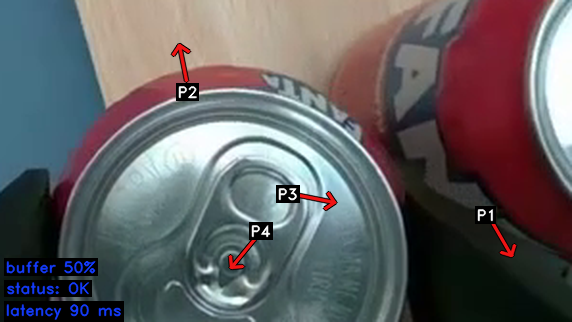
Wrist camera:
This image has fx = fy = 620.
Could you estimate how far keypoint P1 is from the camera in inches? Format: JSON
{"result_in": 3.4}
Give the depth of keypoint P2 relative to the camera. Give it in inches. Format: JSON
{"result_in": 9.5}
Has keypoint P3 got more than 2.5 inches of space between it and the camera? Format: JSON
{"result": true}
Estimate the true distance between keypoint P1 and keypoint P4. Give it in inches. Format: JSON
{"result_in": 1.5}
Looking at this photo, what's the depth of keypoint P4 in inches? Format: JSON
{"result_in": 3.7}
